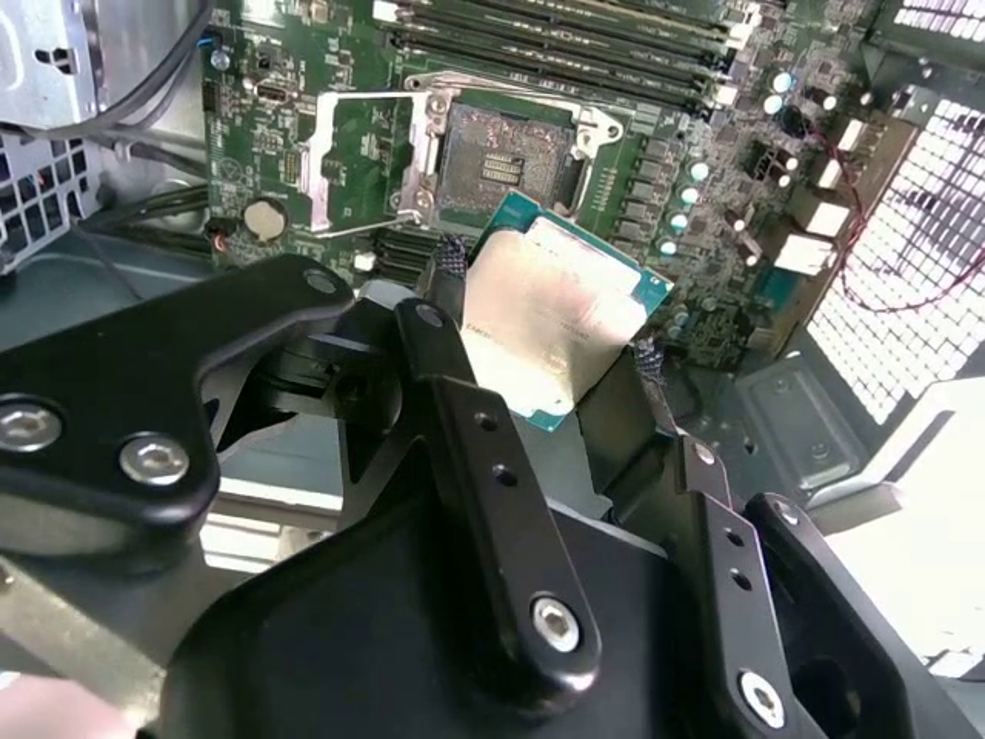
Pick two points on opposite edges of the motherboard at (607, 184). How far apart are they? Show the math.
True span ~ 30.4 cm
Endpoints: (210, 184), (838, 184)
Span in the image = 838 - 210 = 628 px
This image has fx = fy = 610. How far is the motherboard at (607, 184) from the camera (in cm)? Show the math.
Depth = focal length * true span / span in the image = 610 * 30.4 / 628 = 29.5 cm
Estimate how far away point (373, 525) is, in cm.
7.2
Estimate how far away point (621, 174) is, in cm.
29.7
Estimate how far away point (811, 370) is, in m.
0.290
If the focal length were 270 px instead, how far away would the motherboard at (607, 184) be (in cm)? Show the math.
Depth = focal length * true span / span in the image = 270 * 30.4 / 628 = 13.1 cm
